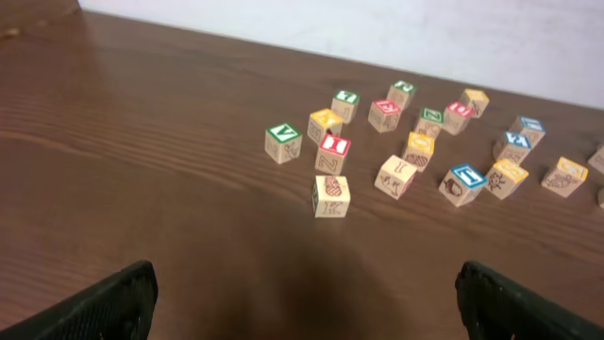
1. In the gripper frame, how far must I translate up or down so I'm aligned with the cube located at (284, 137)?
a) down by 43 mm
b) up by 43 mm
a
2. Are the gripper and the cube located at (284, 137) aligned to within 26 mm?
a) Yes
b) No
b
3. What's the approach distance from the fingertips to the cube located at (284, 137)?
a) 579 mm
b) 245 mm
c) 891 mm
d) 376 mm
b
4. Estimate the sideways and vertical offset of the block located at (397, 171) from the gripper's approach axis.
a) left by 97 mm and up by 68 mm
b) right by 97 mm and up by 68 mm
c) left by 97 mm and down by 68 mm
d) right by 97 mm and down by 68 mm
d
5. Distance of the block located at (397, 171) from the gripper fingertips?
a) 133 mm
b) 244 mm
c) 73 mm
b
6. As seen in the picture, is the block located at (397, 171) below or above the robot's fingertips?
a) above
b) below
a
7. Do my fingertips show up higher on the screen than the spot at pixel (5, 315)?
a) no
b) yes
b
